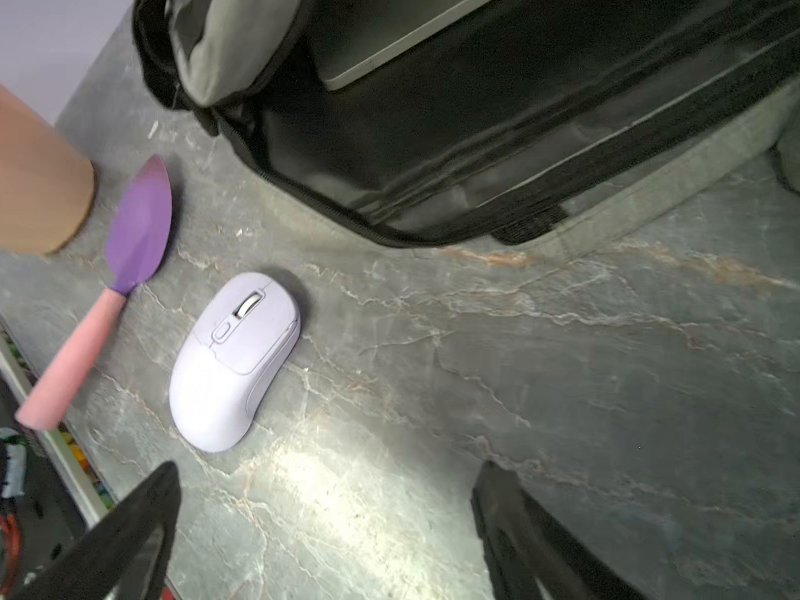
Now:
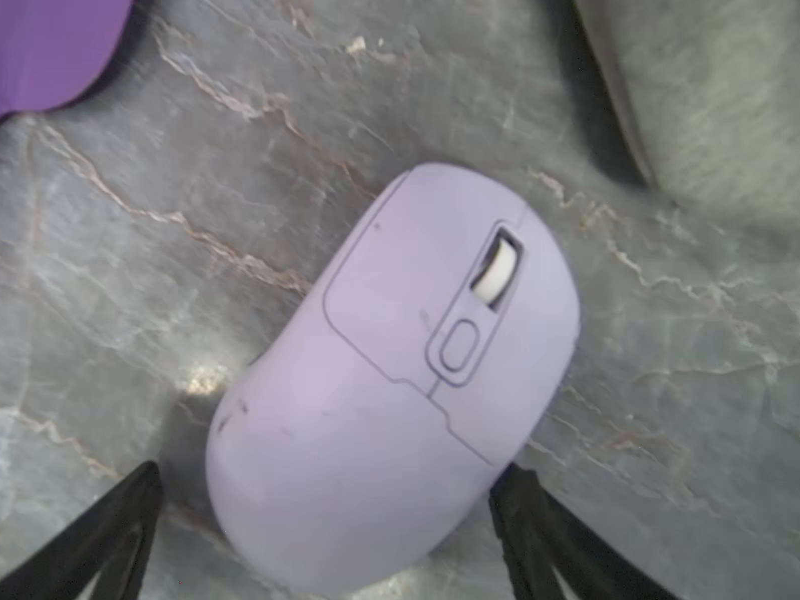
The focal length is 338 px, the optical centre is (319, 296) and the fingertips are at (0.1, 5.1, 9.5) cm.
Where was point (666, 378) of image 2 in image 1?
[376, 350]
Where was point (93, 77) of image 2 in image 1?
[156, 267]
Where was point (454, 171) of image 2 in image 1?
[249, 274]
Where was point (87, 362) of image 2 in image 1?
[148, 368]
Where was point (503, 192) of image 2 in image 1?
[263, 277]
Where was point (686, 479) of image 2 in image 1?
[393, 405]
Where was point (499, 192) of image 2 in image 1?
[261, 278]
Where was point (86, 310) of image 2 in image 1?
[150, 349]
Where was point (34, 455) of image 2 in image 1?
[131, 407]
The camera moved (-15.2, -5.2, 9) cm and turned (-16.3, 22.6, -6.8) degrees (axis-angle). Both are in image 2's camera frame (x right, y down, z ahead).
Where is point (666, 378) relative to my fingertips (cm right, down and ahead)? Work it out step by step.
Same point in image 1: (376, 350)
Lens distortion: small
Corrected for the turn = (376, 350) rotated by (16.3, -22.6, 6.8) degrees = (239, 250)
Disparity in x = 239 - 666 = -427 px
Pixels from centre = 239 - 319 = -80 px
Depth = (focal length * move right - pixels from centre * move ahead) / disparity = (338 * (-15.2) - (-80) * 9) / (-427) = (-5137.6 - (-720)) / (-427) = -4417.6 / (-427) = 10.3 cm
Right of the camera = (x - centre x) * depth / focal length = (666 - 319) * 10.3 / 338 = 10.6 cm
Down from the camera = (y - centre y) * depth / focal length = (378 - 296) * 10.3 / 338 = 2.5 cm
From the fingertips = (right, down, depth) - fingertips = (10.6, 2.5, 10.3) - (0.1, 5.1, 9.5) = (10.5, -2.6, 0.8) cm
Between the fingers? no
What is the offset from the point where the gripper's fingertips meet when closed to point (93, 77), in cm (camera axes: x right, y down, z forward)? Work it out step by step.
Same point in image 1: (156, 267)
Lens distortion: small
Corrected for the turn = (156, 267) rotated by (16.3, -22.6, 6.8) degrees = (-78, 92)
Disparity in x = -78 - 93 = -171 px
Pixels from centre = -78 - 319 = -397 px
Depth = (focal length * move right - pixels from centre * move ahead) / disparity = (338 * (-15.2) - (-397) * 9) / (-171) = (-5137.6 - (-3573)) / (-171) = -1564.6 / (-171) = 9.1 cm
Right of the camera ~ -6.1 cm
Down from the camera ~ -5.6 cm
From the fingertips = (right, down, depth) - fingertips = (-6.1, -5.6, 9.1) - (0.1, 5.1, 9.5) = (-6.2, -10.7, -0.4) cm
Between the fingers? no
